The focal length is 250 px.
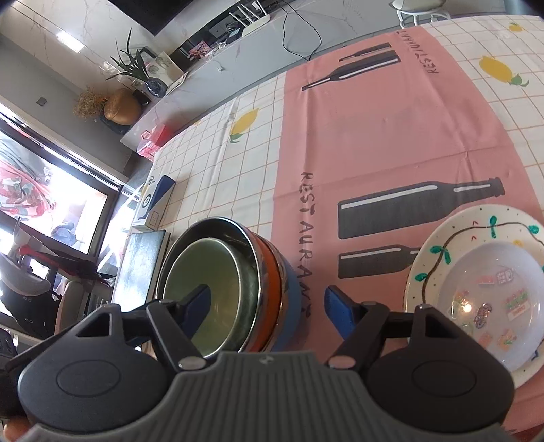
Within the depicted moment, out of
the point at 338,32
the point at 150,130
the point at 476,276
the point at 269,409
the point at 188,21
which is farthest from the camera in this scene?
the point at 150,130

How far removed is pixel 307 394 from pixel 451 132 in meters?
0.280

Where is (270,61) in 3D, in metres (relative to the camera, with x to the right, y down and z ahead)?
(0.016, -0.990, 1.271)

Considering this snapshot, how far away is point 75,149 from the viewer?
1.770m

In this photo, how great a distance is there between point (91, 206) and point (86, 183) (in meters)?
0.342

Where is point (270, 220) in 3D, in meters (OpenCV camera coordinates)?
(0.003, -0.010, 0.306)

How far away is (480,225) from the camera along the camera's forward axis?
148mm

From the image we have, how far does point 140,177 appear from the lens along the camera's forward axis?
197.2 centimetres

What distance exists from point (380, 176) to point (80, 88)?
2662 millimetres

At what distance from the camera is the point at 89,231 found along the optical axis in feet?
7.202

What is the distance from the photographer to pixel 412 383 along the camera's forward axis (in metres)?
0.044

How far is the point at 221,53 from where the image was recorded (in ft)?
4.076

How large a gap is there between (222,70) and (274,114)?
1285 millimetres

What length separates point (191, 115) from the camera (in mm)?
1708

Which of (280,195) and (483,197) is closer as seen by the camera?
(483,197)

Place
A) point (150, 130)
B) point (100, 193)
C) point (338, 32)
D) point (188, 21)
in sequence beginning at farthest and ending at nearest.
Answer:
point (100, 193), point (150, 130), point (188, 21), point (338, 32)

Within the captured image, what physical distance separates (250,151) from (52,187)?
271.9 cm

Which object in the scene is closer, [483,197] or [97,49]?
[483,197]

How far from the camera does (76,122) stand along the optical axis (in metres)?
1.717

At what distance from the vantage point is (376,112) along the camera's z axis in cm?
27.4

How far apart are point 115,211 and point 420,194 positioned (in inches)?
101.88

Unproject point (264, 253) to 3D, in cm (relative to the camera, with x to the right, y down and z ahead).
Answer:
(-0.2, 1.6, 17.3)

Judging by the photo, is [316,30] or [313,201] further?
[316,30]
